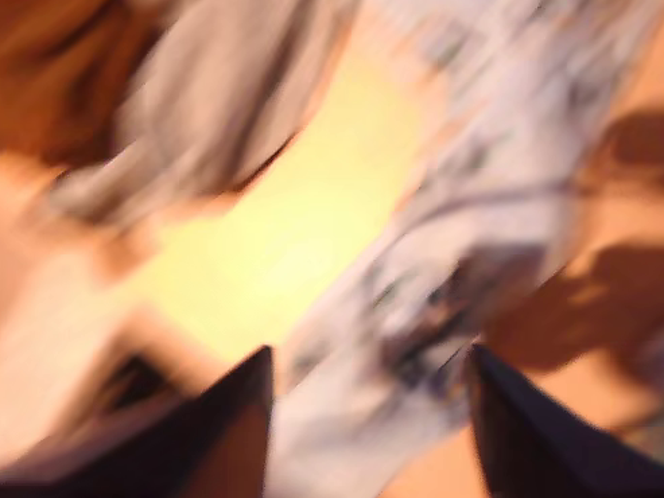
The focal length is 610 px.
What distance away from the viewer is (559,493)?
84 mm

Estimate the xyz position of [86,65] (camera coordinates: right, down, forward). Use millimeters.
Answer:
(-118, -88, 299)

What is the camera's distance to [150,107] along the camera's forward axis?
10.96 inches

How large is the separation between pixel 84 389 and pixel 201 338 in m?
0.068

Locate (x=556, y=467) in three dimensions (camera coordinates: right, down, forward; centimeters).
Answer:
(3.1, 3.0, 8.5)

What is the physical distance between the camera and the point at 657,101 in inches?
10.40

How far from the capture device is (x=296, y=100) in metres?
0.293

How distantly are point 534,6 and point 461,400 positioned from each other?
18.6 centimetres

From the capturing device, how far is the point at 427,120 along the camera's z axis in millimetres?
286

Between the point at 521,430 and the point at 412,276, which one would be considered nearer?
the point at 521,430

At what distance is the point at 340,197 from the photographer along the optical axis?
0.296 meters

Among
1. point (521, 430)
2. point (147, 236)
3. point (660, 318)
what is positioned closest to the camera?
point (521, 430)

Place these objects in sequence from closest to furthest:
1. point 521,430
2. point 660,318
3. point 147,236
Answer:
point 521,430 → point 660,318 → point 147,236

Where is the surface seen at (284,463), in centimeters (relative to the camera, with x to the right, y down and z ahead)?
(-2.1, 9.7, 28.0)

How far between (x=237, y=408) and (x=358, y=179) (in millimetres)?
203

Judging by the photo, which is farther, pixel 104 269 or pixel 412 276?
pixel 104 269

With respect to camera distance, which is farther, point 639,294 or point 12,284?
point 12,284

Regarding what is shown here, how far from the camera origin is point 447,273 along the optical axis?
287 mm

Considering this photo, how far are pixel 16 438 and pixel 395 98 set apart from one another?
0.265 metres

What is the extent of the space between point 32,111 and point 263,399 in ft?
0.755

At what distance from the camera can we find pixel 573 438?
0.294 feet

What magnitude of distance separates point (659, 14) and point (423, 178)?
0.411ft

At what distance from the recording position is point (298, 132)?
0.982ft
